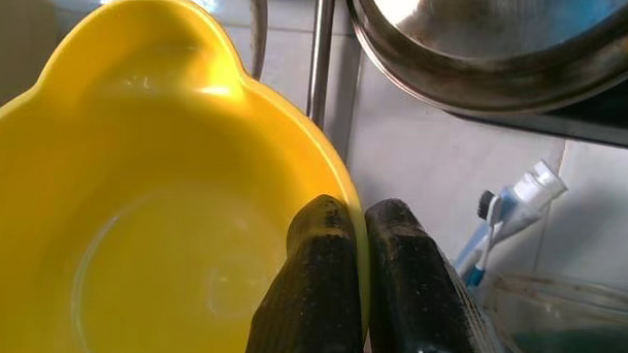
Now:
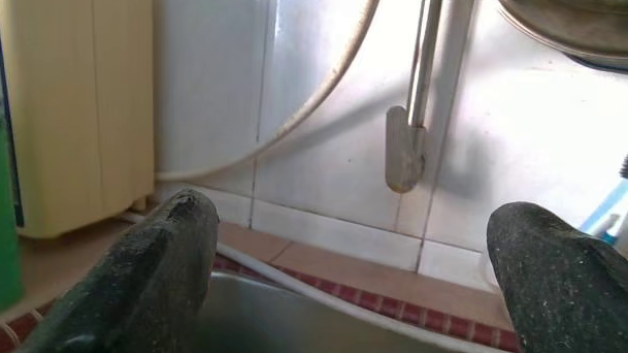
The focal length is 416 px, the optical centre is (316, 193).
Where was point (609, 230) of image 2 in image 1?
[477, 264]
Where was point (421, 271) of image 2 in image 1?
hidden
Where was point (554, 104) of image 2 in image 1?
[433, 150]
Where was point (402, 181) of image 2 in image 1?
hidden
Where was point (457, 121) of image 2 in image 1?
[352, 165]
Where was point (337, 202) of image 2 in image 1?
hidden
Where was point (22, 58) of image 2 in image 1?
out of view
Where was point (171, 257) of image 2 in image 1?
on the gripper
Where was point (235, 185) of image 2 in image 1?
hidden
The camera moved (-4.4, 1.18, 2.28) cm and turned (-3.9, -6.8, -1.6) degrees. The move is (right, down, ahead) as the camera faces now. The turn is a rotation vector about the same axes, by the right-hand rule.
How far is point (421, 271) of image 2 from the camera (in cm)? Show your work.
Same point in image 1: hidden, so can't triangulate
Depth ≈ 41.9 cm
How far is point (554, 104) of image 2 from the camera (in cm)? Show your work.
Same point in image 1: (433, 150)
Lens distortion: small
Without the rotation = (433, 150) rotated by (3.9, 6.8, 1.6) degrees = (491, 123)
Shift in x = 491 - 554 = -63 px
Pixels from centre = 491 - 316 = 175 px
Depth = (focal length · move right - pixels from centre · move ahead) / shift = (416 · (-4.4) - 175 · 2.28) / (-63) = (-1830.4 - 399) / (-63) = -2229.4 / (-63) = 35.4 cm
